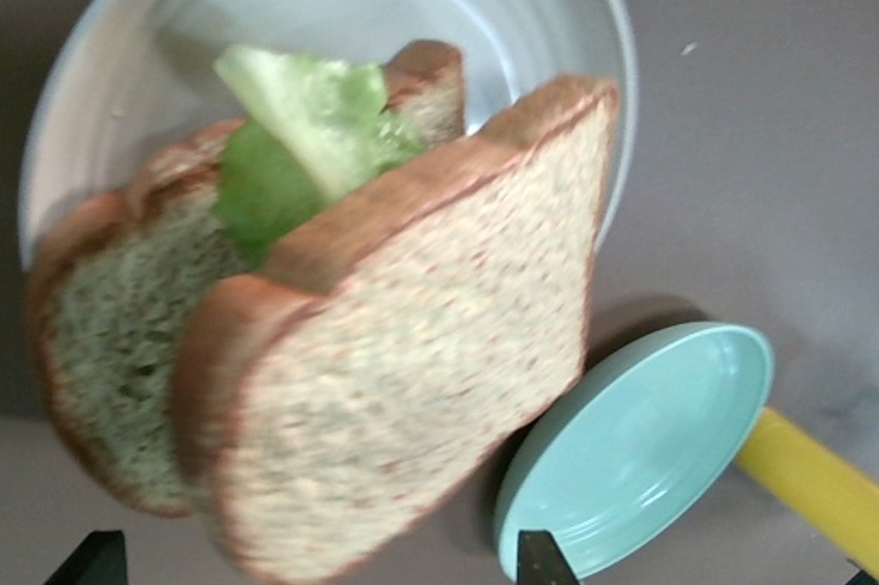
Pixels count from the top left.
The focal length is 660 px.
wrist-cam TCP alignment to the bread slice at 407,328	right by 1.9 centimetres, up by 5.8 centimetres
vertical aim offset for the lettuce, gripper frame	up by 9.9 centimetres
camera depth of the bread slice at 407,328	13.2 centimetres
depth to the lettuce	14.6 centimetres
